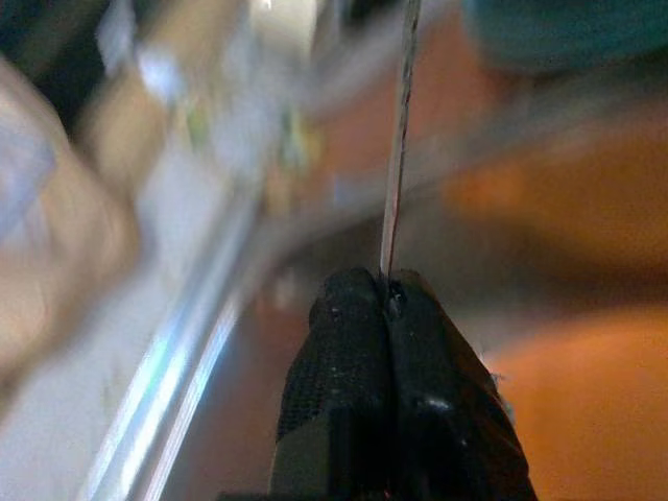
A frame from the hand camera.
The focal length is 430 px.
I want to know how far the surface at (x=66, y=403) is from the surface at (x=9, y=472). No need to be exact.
57 millimetres

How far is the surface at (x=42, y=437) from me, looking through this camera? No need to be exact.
341 millimetres

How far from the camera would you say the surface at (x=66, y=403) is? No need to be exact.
352 millimetres

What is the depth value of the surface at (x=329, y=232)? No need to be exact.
300 millimetres

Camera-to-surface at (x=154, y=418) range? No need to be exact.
350 millimetres

